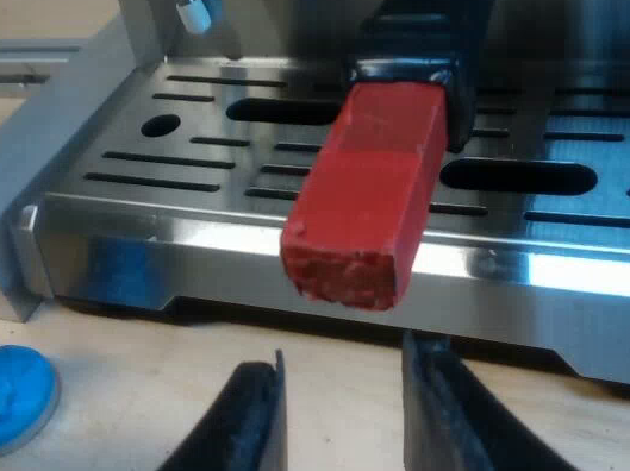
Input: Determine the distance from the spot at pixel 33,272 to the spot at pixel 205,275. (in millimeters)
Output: about 90 mm
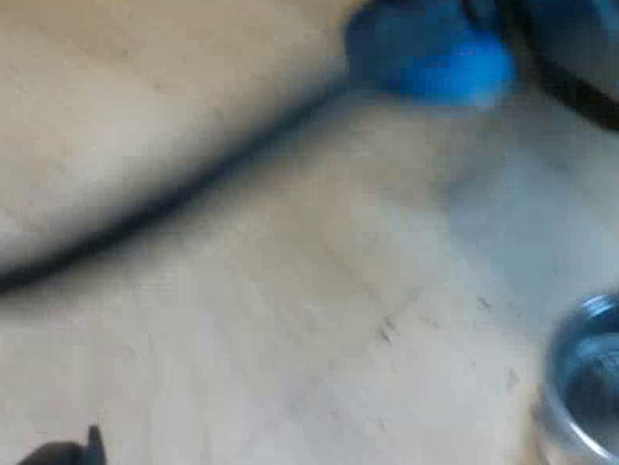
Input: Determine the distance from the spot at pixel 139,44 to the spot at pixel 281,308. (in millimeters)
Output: about 129 mm
